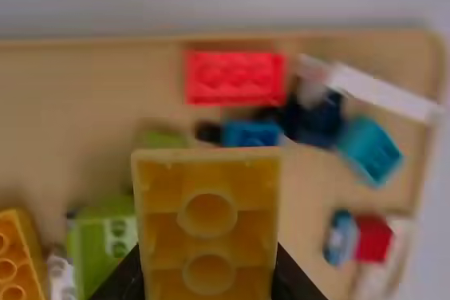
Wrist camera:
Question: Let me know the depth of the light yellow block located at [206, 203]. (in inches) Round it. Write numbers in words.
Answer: Three inches

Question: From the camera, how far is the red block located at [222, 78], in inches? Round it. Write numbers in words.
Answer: Eight inches

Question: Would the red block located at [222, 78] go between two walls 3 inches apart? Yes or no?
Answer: Yes

